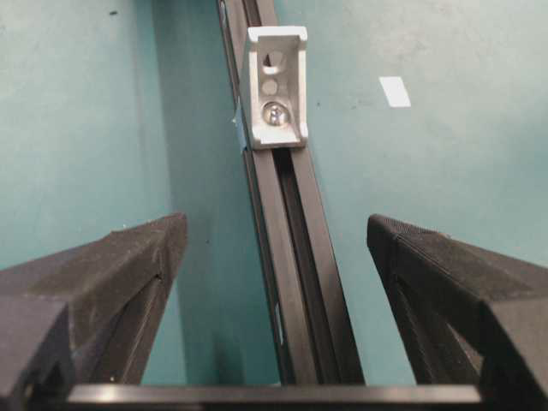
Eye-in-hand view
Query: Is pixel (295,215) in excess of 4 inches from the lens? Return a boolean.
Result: True
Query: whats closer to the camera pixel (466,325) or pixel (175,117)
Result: Pixel (466,325) is closest.
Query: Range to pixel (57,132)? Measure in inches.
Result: Around 8.4 inches.
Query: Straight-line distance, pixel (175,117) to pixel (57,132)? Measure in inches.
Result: I get 1.8 inches.
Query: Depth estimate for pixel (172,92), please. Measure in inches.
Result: Its depth is about 9.1 inches.
